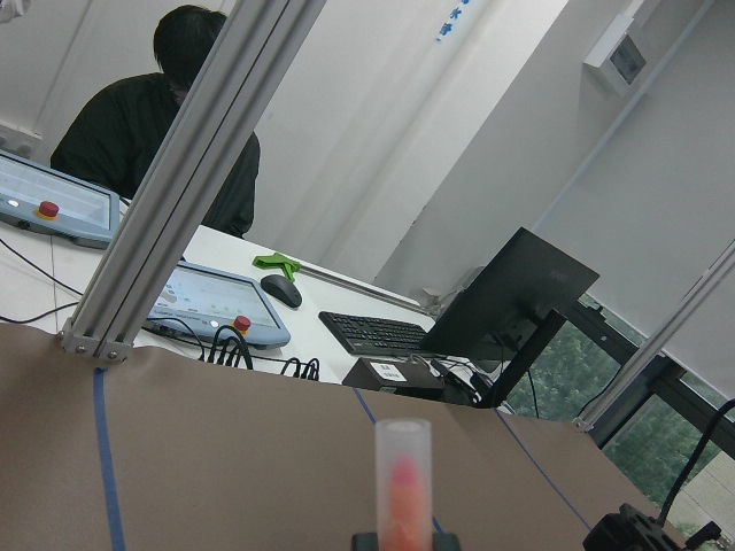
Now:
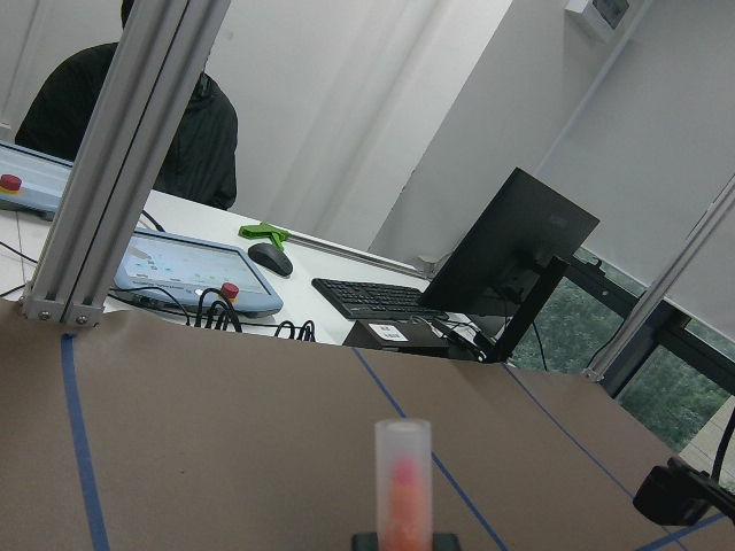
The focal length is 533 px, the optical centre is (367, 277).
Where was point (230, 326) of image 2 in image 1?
[241, 361]
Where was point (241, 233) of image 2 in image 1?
[255, 263]
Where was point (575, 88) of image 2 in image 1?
[588, 138]
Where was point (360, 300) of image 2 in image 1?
[363, 335]
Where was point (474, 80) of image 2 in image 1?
[490, 125]
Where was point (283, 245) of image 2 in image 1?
[294, 276]
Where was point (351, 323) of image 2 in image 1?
[354, 359]
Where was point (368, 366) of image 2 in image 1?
[366, 407]
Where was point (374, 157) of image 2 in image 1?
[388, 190]
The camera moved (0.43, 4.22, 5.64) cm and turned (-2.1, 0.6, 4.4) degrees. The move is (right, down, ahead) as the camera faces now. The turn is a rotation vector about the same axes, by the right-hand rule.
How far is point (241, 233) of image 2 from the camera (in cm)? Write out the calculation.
Same point in image 1: (255, 263)
Lens distortion: small
Without the rotation = (255, 263) rotated by (2.1, -0.6, -4.4) degrees = (248, 252)
Shift in y = 252 − 233 = 19 px
Pixels from centre = 252 − 277 = -25 px
Depth = (focal length × move down − pixels from centre × move ahead) / shift = (533 × 4.22 − (-25) × 5.64) / 19 = (2249.26 − (-141)) / 19 = 2390.26 / 19 = 125.8 cm
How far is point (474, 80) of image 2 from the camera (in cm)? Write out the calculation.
Same point in image 1: (490, 125)
Lens distortion: small
Without the rotation = (490, 125) rotated by (2.1, -0.6, -4.4) degrees = (473, 95)
Shift in y = 95 − 80 = 15 px
Pixels from centre = 95 − 277 = -182 px
Depth = (focal length × move down − pixels from centre × move ahead) / shift = (533 × 4.22 − (-182) × 5.64) / 15 = (2249.26 − (-1026.48)) / 15 = 3275.74 / 15 = 218.4 cm
